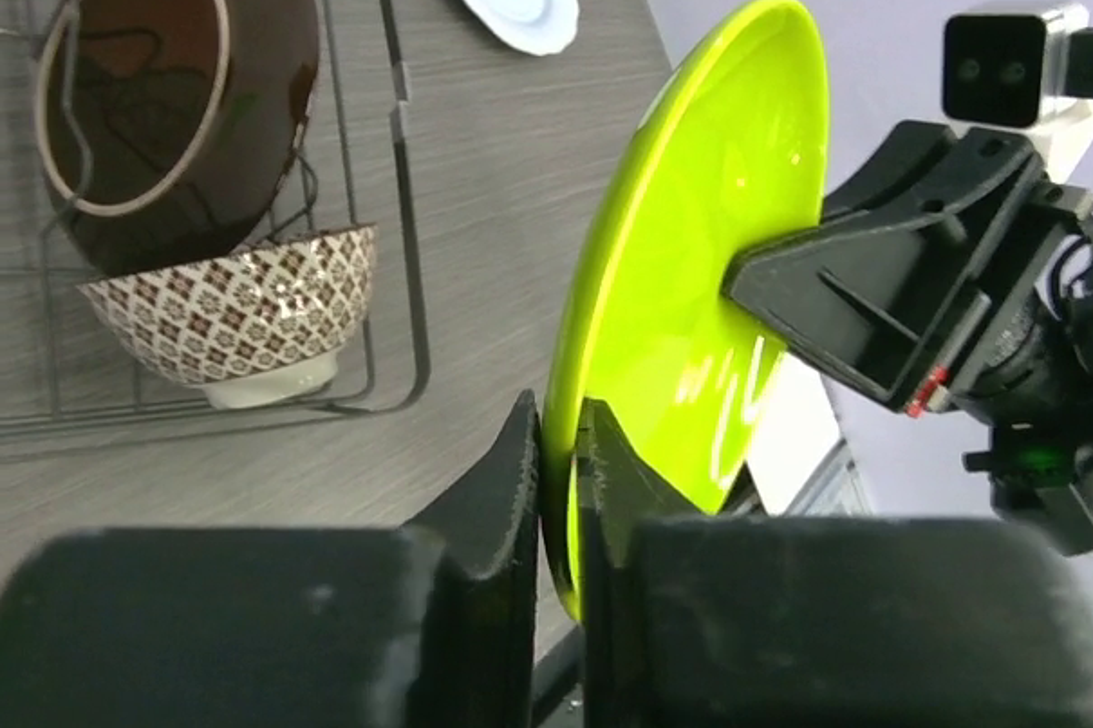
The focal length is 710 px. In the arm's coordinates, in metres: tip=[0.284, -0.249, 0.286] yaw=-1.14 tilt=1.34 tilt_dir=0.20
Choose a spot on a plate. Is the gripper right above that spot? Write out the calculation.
Plate: pixel (725, 161)
Going straight down, the gripper lands at: (169, 507)
Offset right in the image ≈ 0.044 m
Offset up in the image ≈ 0.071 m
Image right, in the arm's axes = (cos(yaw), sin(yaw)) = (cos(-1.14), sin(-1.14)) = (0.418, -0.909)
Image up, in the arm's axes = (-sin(yaw), cos(yaw)) = (0.909, 0.418)
Move = offset right × image right + offset up × image up = 0.044 × (0.418, -0.909) + 0.071 × (0.909, 0.418) = (0.083, -0.010) m
New position = tip + move = (0.284, -0.249) + (0.083, -0.010) = (0.367, -0.259) m
Length of the move = √(0.083² + (-0.010)²) = 0.084 m
Lined up (within 0.02 m)? 0.084 ≥ 0.02, so no
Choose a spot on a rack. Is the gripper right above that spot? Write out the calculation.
Rack: pixel (74, 383)
Going straight down, the gripper lands at: (169, 507)
Offset right in the image ≈ -0.049 m
Offset up in the image ≈ 0.050 m
Image right, in the arm's axes = (cos(yaw), sin(yaw)) = (cos(-1.14), sin(-1.14)) = (0.418, -0.909)
Image up, in the arm's axes = (-sin(yaw), cos(yaw)) = (0.909, 0.418)
Move = offset right × image right + offset up × image up = -0.049 × (0.418, -0.909) + 0.050 × (0.909, 0.418) = (0.025, 0.065) m
New position = tip + move = (0.284, -0.249) + (0.025, 0.065) = (0.309, -0.184) m
Length of the move = √(0.025² + 0.065²) = 0.070 m
Lined up (within 0.02 m)? 0.070 ≥ 0.02, so no
